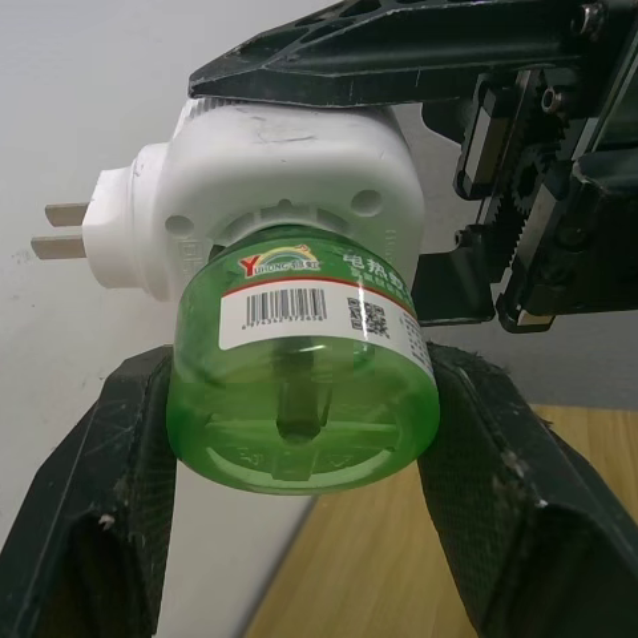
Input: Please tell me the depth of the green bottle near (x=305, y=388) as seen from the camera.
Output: 6.9 cm
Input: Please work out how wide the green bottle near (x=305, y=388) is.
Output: 3.6 cm
